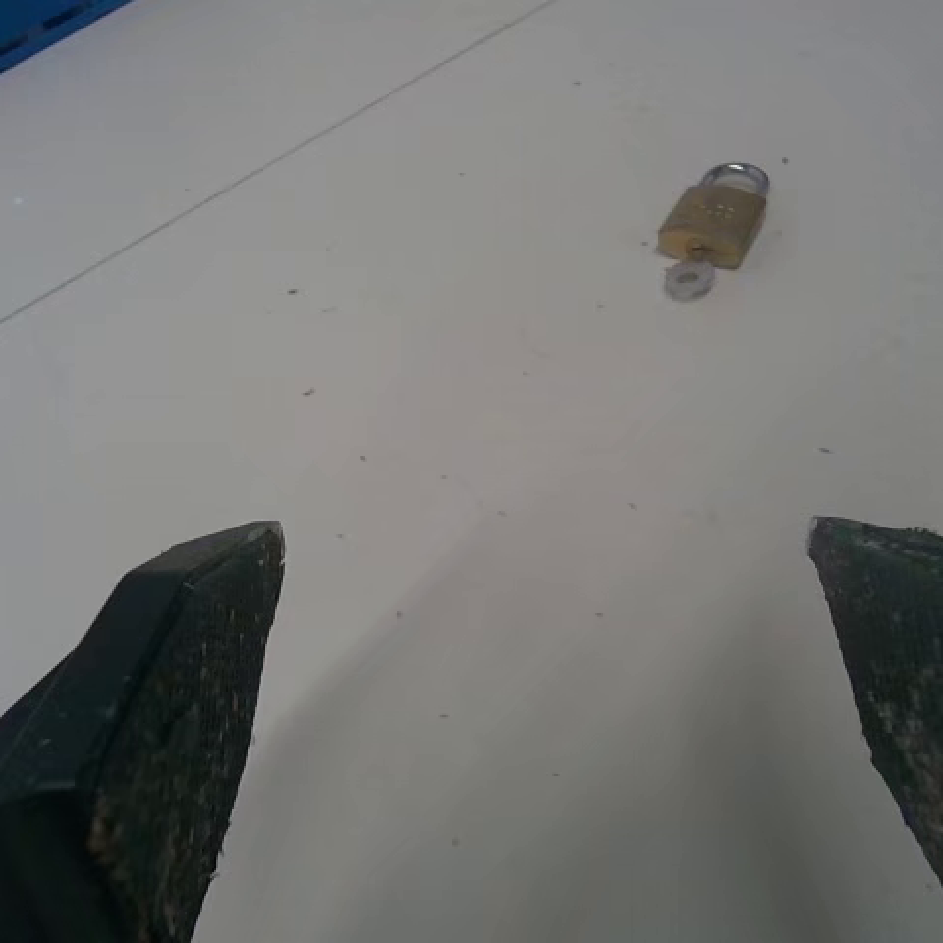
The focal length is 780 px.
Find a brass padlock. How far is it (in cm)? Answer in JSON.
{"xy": [712, 224], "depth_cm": 21.0}
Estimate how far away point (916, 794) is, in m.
0.078
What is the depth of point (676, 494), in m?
0.167
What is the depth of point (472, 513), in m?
0.175
